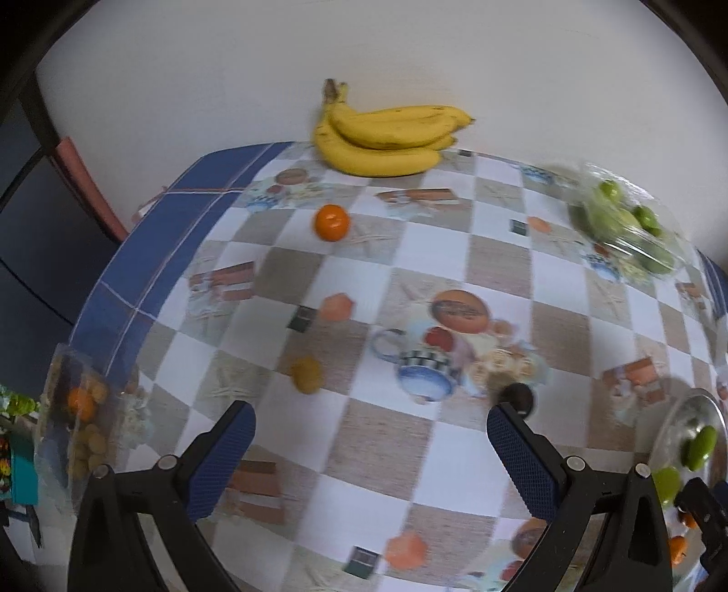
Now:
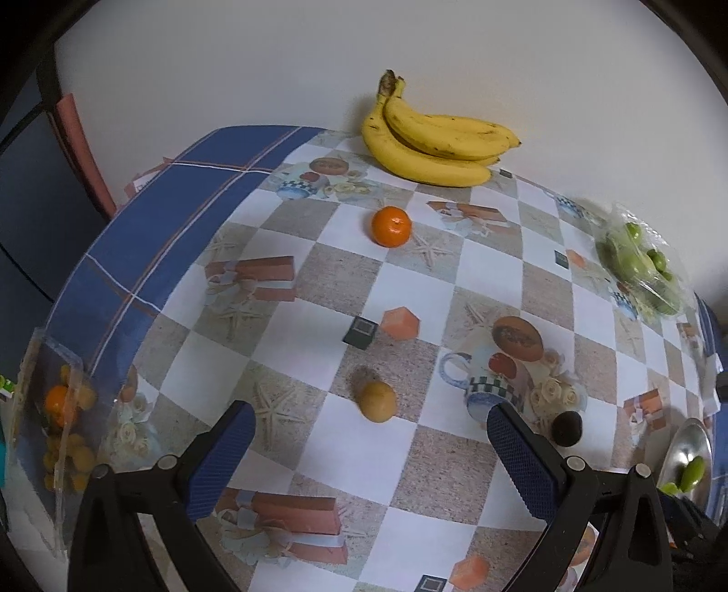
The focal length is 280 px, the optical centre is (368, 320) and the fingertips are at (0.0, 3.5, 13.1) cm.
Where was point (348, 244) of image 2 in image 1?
[297, 244]
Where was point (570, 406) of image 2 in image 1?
[524, 378]
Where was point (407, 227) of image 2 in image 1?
[345, 221]
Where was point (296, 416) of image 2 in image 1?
[248, 392]
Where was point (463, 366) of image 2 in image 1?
[395, 341]
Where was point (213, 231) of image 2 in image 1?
[195, 248]
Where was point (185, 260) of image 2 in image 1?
[174, 275]
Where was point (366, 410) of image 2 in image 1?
[300, 384]
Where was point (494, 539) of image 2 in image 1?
[432, 518]
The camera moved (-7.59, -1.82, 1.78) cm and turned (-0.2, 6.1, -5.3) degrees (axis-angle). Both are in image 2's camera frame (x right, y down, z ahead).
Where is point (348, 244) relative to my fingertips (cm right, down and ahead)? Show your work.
Same point in image 1: (297, 244)
Lens distortion: small
With the camera's turn undone = (297, 244) rotated by (0.2, -6.1, 5.3) degrees = (272, 233)
Parallax in x = 272 − 348 = -76 px
Pixels from centre = 272 − 368 = -96 px
Depth = (focal length × move right − pixels from centre × move ahead) ÷ parallax = (280 × (-7.59) − (-96) × 1.78) ÷ (-76) = (-2125.2 − (-170.88)) ÷ (-76) = -1954.32 ÷ (-76) = 25.7 cm
Right of the camera ≈ -1.9 cm
Down from the camera ≈ -7.2 cm
Offset = (right, down, depth) − fingertips = (-1.9, -7.2, 25.7) − (0.0, 3.5, 13.1) = (-1.9, -10.7, 12.6) cm
Would closing now pinch that exact spot? no
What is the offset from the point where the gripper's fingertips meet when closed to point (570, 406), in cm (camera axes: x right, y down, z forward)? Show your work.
Same point in image 1: (524, 378)
Lens distortion: too large to triangulate
Depth by eye ≈ 18.5 cm
Right of the camera ≈ 17.1 cm
Down from the camera ≈ 7.3 cm
Offset = (right, down, depth) − fingertips = (17.1, 7.3, 18.5) − (0.0, 3.5, 13.1) = (17.1, 3.8, 5.4) cm
Would closing now pinch that exact spot? no
